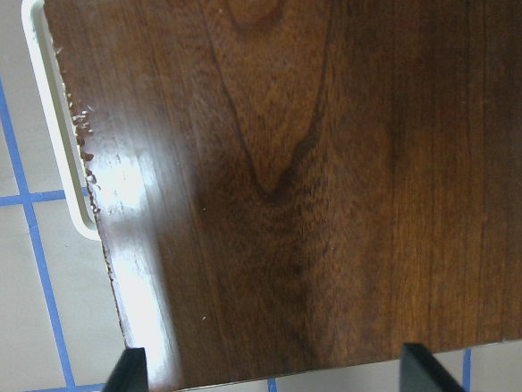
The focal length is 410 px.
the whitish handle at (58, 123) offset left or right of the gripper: Left 133 millimetres.
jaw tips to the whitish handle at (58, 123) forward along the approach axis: 126 millimetres.
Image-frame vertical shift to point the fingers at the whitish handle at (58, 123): Up.
